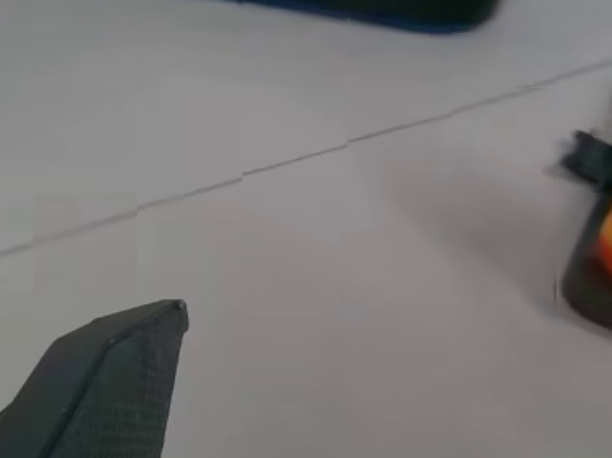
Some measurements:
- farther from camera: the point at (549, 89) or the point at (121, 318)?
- the point at (549, 89)
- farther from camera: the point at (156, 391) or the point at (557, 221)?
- the point at (557, 221)
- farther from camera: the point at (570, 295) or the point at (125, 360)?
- the point at (570, 295)
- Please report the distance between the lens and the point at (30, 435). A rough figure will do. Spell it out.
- six centimetres
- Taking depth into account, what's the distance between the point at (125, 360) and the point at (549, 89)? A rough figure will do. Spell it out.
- thirty-four centimetres
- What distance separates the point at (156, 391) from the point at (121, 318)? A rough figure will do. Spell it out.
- one centimetre
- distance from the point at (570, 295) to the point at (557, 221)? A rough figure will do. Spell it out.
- five centimetres
